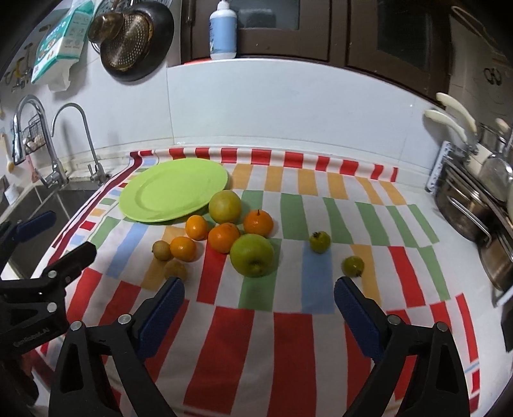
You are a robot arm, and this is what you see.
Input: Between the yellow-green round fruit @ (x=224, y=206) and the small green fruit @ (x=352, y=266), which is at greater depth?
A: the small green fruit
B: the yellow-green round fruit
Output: B
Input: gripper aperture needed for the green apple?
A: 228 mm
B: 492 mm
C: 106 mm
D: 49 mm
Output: D
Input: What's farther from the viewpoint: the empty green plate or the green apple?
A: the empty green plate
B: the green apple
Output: A
